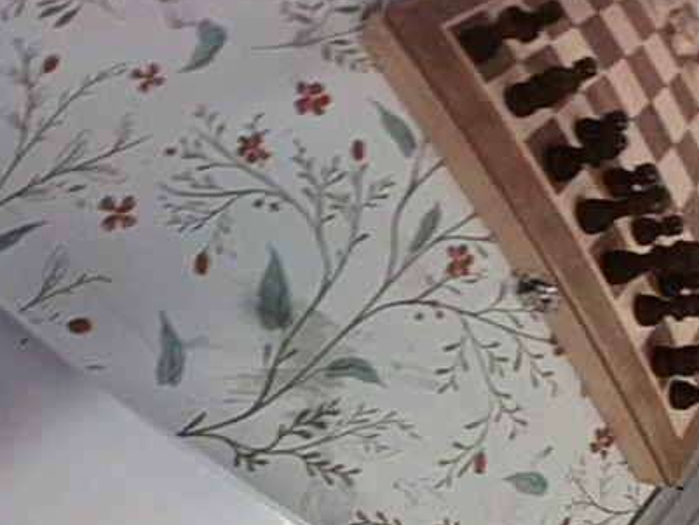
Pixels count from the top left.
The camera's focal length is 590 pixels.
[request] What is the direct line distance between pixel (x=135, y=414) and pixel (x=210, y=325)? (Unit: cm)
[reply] Just about 4 centimeters.
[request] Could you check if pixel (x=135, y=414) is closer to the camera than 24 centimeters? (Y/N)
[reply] Y.
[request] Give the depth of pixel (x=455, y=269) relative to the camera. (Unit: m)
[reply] 0.26 meters.
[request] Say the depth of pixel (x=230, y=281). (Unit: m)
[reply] It's 0.22 meters away.
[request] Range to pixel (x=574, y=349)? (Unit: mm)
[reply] That's 276 millimeters.
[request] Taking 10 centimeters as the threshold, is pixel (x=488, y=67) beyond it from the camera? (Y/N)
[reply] Y.
